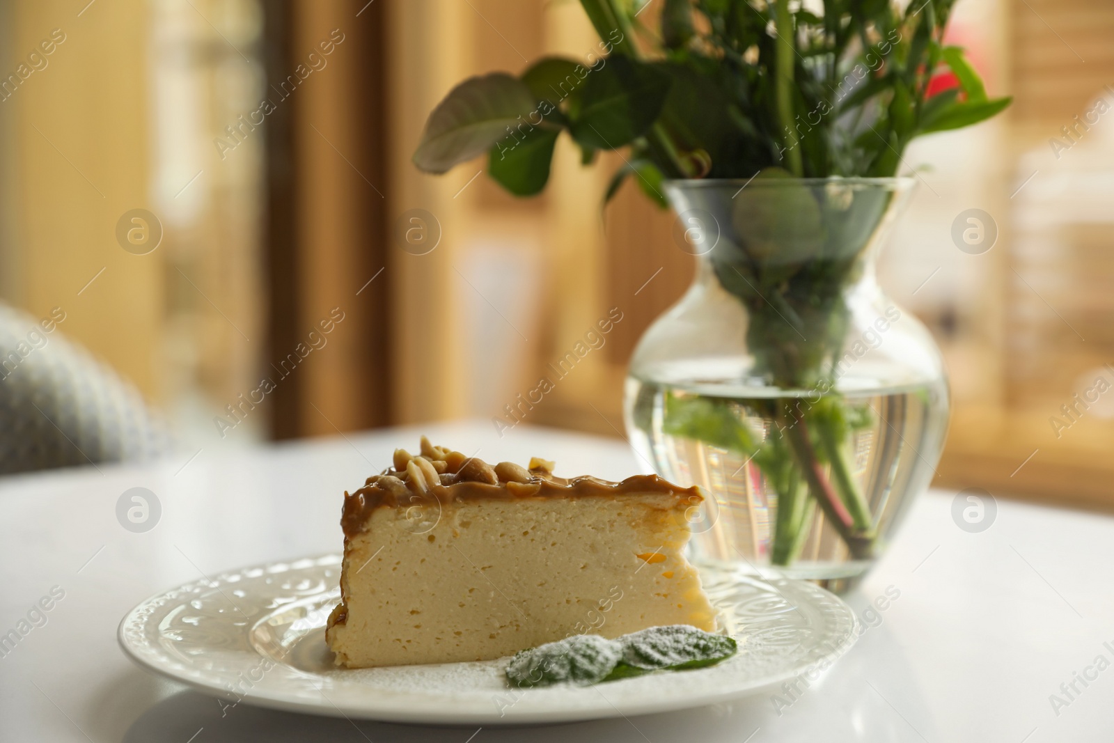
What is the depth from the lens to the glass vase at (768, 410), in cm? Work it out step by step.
Edge pixels: (835, 178), (835, 592)
Actual size across the view ~ 16.1 cm
Apparent size = 592 - 178 = 414 px
Focal length ~ 2570 px
Depth = focal length * actual size / apparent size = 2570 * 16.1 / 414 = 99.9 cm
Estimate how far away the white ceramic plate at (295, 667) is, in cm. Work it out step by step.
Edge pixels: (118, 630), (843, 653)
Actual size across the view ~ 25.5 cm
Apparent size = sqrt((843 - 118)**2 + (653 - 630)**2) = 725 px
Depth = focal length * actual size / apparent size = 2570 * 25.5 / 725 = 90.4 cm
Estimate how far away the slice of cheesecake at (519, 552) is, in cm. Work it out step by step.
Edge pixels: (324, 633), (713, 608)
Actual size across the view ~ 14.2 cm
Apparent size = sqrt((713 - 324)**2 + (633 - 608)**2) = 390 px
Depth = focal length * actual size / apparent size = 2570 * 14.2 / 390 = 93.6 cm
